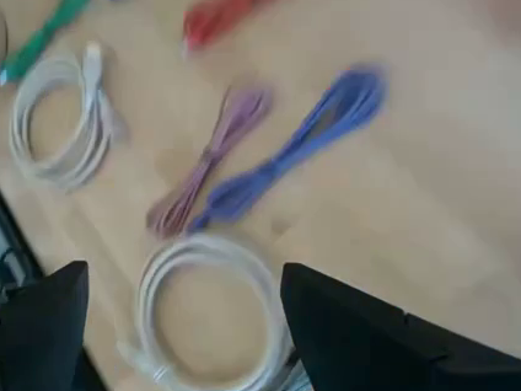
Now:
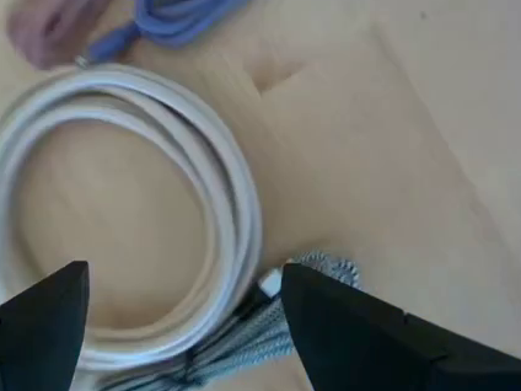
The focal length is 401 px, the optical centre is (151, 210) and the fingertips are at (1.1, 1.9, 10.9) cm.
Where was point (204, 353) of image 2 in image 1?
[272, 390]
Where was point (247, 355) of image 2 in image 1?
[297, 388]
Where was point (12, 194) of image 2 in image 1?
[154, 307]
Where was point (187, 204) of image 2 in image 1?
[250, 301]
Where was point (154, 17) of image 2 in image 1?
[215, 208]
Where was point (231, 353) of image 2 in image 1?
[288, 388]
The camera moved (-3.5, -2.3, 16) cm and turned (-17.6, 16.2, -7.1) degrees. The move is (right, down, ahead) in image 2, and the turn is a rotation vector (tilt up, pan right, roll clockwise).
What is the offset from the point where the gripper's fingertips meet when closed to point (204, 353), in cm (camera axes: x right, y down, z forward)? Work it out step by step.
In image 1: (272, 390)
Lens distortion: small
Corrected for the turn = (272, 390) rotated by (17.6, -16.2, 7.1) degrees = (137, 257)
Disparity in y = 257 - 353 = -96 px
Pixels from centre = 257 - 210 = 47 px
Depth = (focal length × move down - pixels from centre × move ahead) / disparity = (401 × (-2.3) - 47 × 16) / (-96) = (-922.3 - 752) / (-96) = -1674.3 / (-96) = 17.4 cm
Right of the camera = (x - centre x) × depth / focal length = (204 - 151) × 17.4 / 401 = 2.3 cm
Down from the camera = (y - centre y) × depth / focal length = (353 - 210) × 17.4 / 401 = 6.2 cm
Offset = (right, down, depth) - fingertips = (2.3, 6.2, 17.4) - (1.1, 1.9, 10.9) = (1.2, 4.3, 6.5) cm
Between the fingers? no
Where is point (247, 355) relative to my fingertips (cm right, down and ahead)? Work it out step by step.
In image 1: (297, 388)
Lens distortion: small
Corrected for the turn = (297, 388) rotated by (17.6, -16.2, 7.1) degrees = (158, 257)
Disparity in y = 257 - 355 = -98 px
Pixels from centre = 257 - 210 = 47 px
Depth = (focal length × move down - pixels from centre × move ahead) / disparity = (401 × (-2.3) - 47 × 16) / (-98) = (-922.3 - 752) / (-98) = -1674.3 / (-98) = 17.1 cm
Right of the camera = (x - centre x) × depth / focal length = (247 - 151) × 17.1 / 401 = 4.1 cm
Down from the camera = (y - centre y) × depth / focal length = (355 - 210) × 17.1 / 401 = 6.2 cm
Offset = (right, down, depth) - fingertips = (4.1, 6.2, 17.1) - (1.1, 1.9, 10.9) = (3.0, 4.3, 6.2) cm
Between the fingers? no
